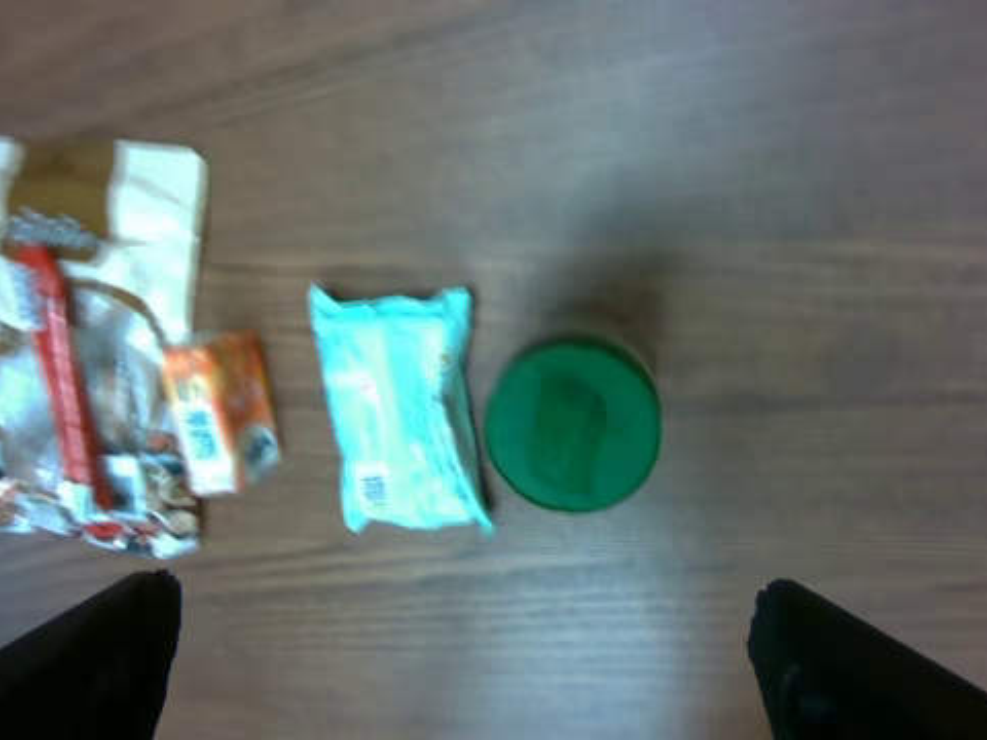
Which way should I push the green lid to get it closer to the teal packet seen at x=389, y=340: right or left, from the camera's view? Left
A curtain drawn across the picture starting from the left side would cover which first, the barcode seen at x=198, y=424 or the green lid? The barcode
If I drag the barcode straight toward the teal packet seen at x=389, y=340, which way does it move in the image, right or left? Right
